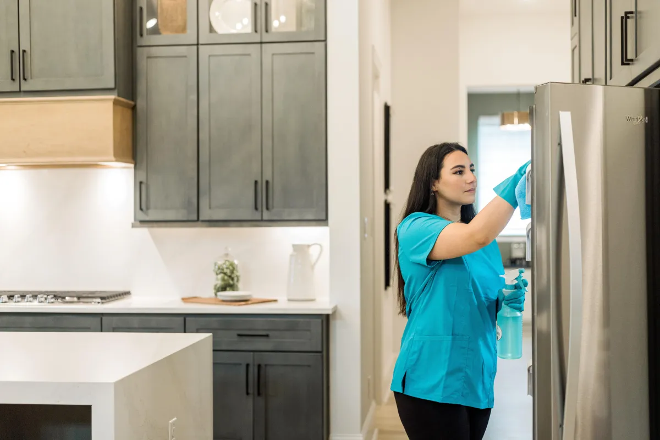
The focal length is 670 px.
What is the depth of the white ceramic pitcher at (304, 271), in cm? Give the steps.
Edges: (307, 243), (301, 300)
Actual size ≈ 31.3 cm
Size in the image = √((307 − 301)² + (300 − 243)²) = 57 px
Distance from the camera = focal length × actual size ÷ size in the image = 670 × 31.3 ÷ 57 = 367.9 cm
